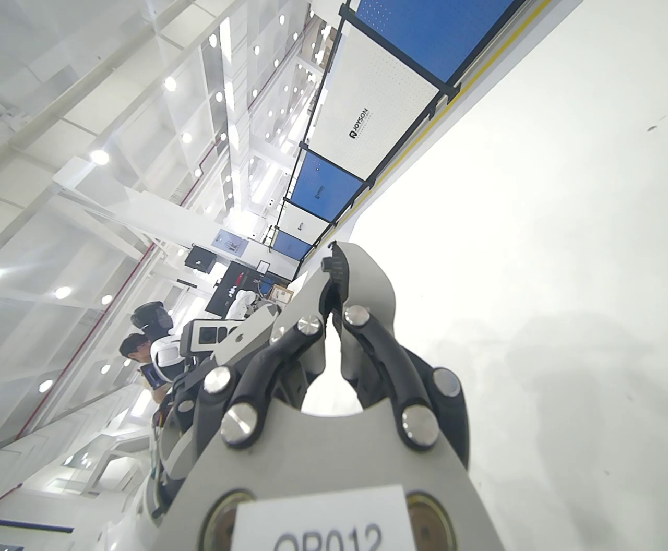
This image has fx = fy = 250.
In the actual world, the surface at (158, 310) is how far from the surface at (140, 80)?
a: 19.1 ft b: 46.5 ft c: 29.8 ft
a
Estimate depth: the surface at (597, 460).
0.4 ft
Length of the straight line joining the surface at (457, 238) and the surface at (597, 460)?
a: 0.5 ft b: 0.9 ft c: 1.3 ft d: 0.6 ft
d
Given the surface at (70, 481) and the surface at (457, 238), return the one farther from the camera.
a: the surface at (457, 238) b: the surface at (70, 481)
b
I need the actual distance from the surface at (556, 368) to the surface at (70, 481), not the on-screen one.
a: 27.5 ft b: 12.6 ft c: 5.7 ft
a
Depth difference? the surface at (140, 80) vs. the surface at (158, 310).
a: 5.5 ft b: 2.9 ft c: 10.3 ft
c
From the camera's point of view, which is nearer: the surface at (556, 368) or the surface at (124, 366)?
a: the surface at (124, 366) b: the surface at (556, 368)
b
